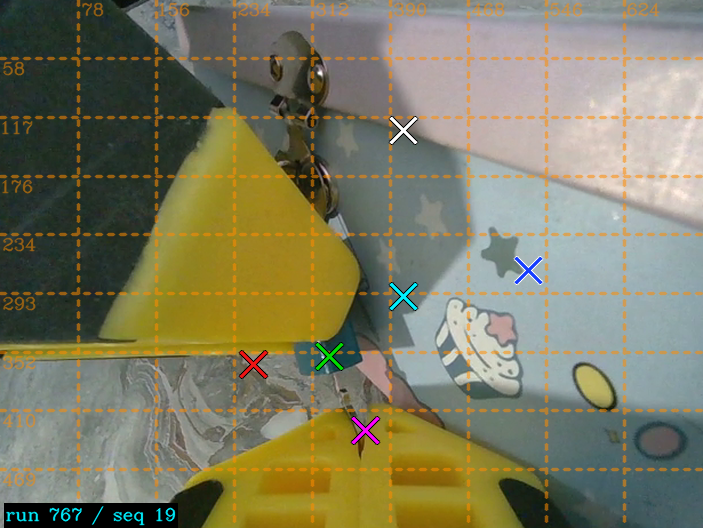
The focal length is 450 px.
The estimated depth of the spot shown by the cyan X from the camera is 86 mm.
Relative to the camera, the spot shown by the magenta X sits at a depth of 80 mm.
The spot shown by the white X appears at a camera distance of 68 mm.
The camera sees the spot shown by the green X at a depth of 84 mm.
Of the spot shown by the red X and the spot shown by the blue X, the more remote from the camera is the spot shown by the red X.
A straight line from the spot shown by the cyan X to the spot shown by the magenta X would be 26 mm long.
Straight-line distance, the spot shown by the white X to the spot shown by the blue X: 28 mm.
